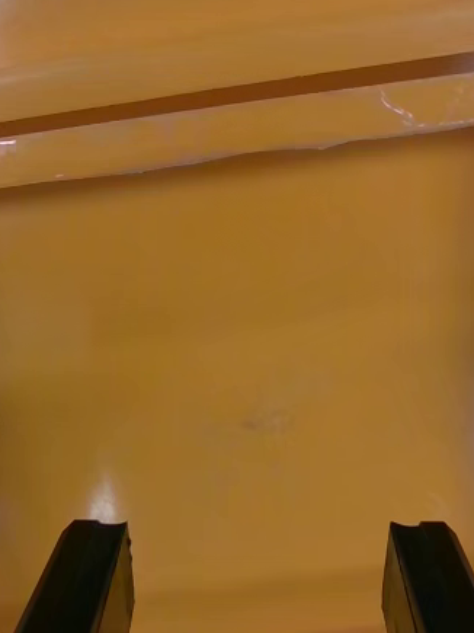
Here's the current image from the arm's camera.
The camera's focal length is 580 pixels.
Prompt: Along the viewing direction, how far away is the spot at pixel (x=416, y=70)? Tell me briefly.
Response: Roughly 16.5cm from the viewpoint.

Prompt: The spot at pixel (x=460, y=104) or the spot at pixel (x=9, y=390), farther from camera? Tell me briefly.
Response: Looks like the spot at pixel (x=9, y=390).

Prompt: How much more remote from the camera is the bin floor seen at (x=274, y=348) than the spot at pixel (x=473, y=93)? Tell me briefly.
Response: Something like 10.2cm.

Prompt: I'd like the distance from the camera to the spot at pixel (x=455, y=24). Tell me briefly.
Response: Its depth is about 15.9cm.

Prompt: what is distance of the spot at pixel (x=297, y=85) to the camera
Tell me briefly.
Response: Roughly 16.8cm.

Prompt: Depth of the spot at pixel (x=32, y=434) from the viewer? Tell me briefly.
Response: Somewhere near 28.7cm.

